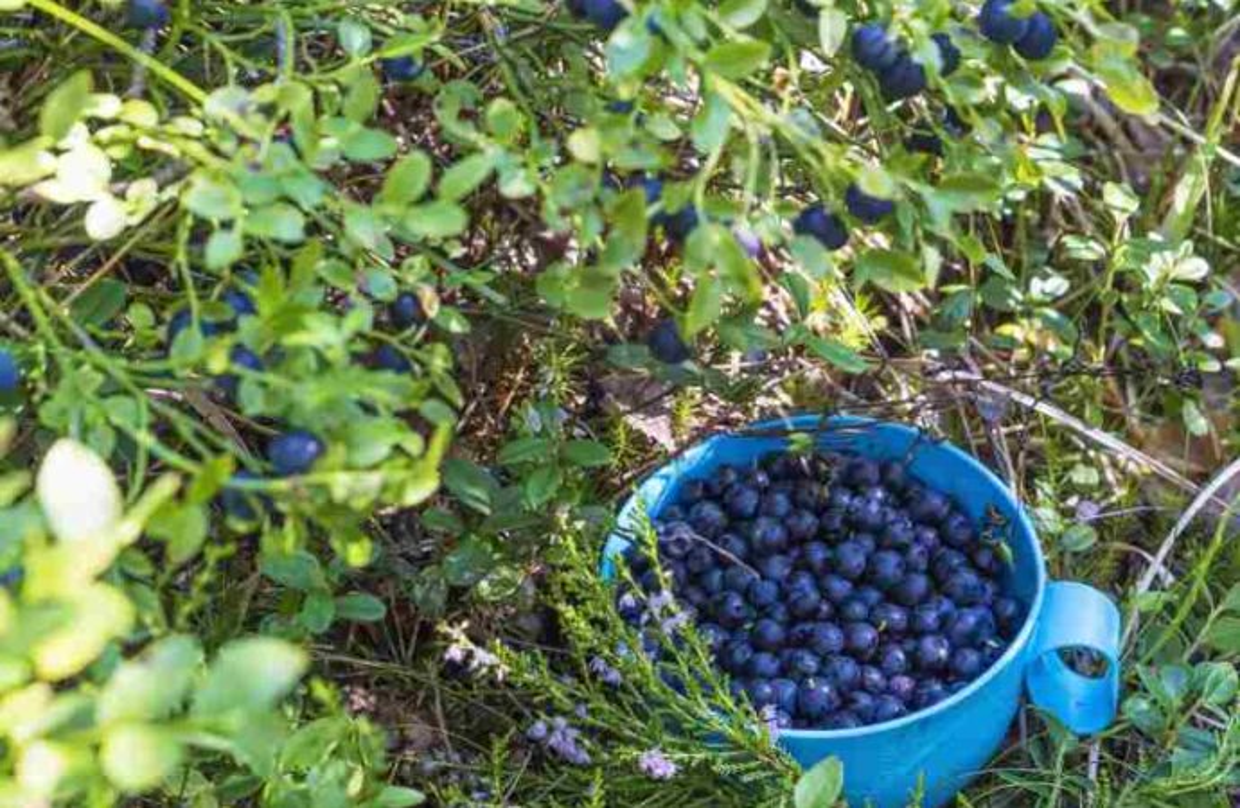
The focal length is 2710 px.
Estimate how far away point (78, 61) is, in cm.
61.3
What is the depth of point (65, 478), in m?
0.453
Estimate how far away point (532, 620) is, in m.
0.711
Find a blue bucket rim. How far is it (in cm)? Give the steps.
Position in the image: (974, 467)
Opposite edges: (766, 421), (996, 676)
Apparent size = sqrt((996 - 766)^2 + (676 - 421)^2) = 343 px
Real size ≈ 8.4 cm
Depth = focal length * real size / apparent size = 2710 * 8.4 / 343 = 66.4 cm
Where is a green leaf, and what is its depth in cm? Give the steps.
Position in the image: (250, 676)
Opposite edges: (194, 702), (304, 652)
Apparent size = sqrt((304 - 194)^2 + (702 - 652)^2) = 121 px
Real size ≈ 1.9 cm
Depth = focal length * real size / apparent size = 2710 * 1.9 / 121 = 42.6 cm
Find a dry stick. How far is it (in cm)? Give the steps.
Position in the image: (1079, 428)
Opposite edges: (938, 374), (1226, 503)
Apparent size = sqrt((1226 - 938)^2 + (503 - 374)^2) = 316 px
Real size ≈ 8.5 cm
Depth = focal length * real size / apparent size = 2710 * 8.5 / 316 = 72.9 cm
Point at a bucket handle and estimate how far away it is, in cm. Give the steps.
Position in the image: (1075, 631)
Opposite edges: (1073, 582), (1077, 733)
Apparent size = sqrt((1077 - 1073)^2 + (733 - 582)^2) = 151 px
Real size ≈ 3.7 cm
Depth = focal length * real size / apparent size = 2710 * 3.7 / 151 = 66.4 cm
